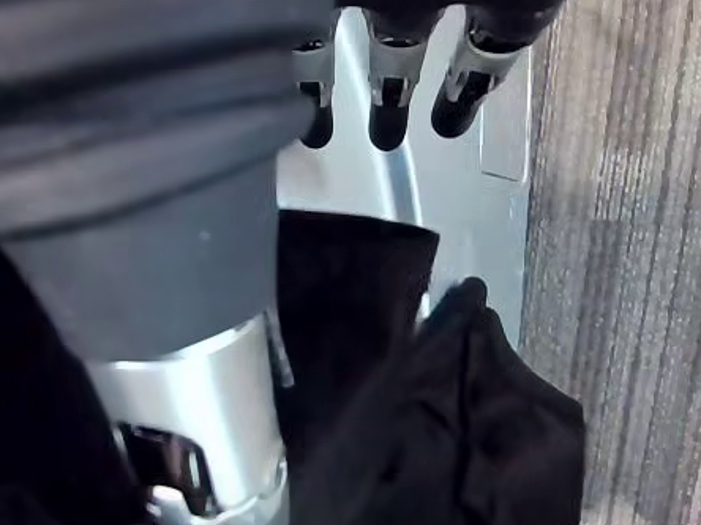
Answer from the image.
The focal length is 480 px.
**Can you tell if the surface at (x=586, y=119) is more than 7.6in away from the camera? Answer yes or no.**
Yes.

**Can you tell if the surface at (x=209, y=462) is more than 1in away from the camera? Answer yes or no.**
Yes.

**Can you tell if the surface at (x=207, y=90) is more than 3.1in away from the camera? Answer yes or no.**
No.

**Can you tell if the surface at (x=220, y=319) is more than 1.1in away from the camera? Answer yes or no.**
Yes.

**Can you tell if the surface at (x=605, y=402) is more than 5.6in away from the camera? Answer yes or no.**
Yes.

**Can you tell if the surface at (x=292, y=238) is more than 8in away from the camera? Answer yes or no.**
No.

